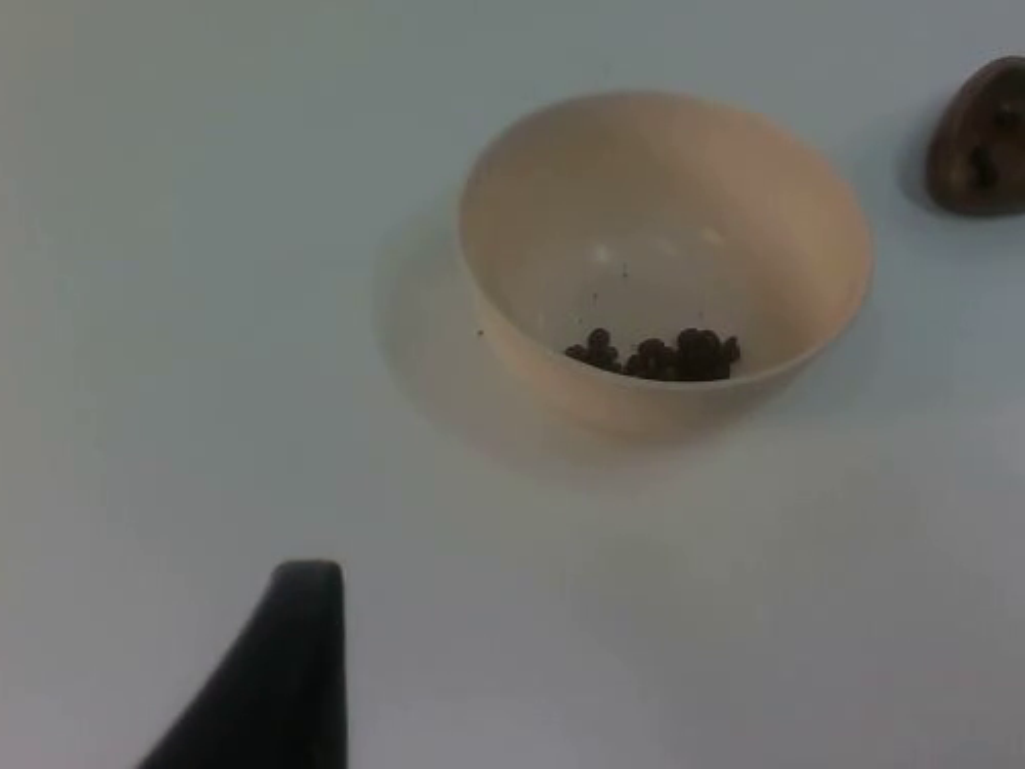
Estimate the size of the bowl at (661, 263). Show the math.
True span ≈ 14.2 cm
Edge pixels: (506, 363), (793, 138)
Span in pixels = √((793 - 506)² + (363 - 138)²) = 365 px
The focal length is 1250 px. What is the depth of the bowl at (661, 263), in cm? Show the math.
Depth = focal length × true span / span in pixels = 1250 × 14.2 / 365 = 48.6 cm
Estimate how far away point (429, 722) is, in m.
0.403
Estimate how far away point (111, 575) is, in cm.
43.7
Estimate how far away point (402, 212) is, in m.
0.550
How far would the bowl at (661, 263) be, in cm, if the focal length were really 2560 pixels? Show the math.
Depth = focal length × true span / span in pixels = 2560 × 14.2 / 365 = 99.6 cm
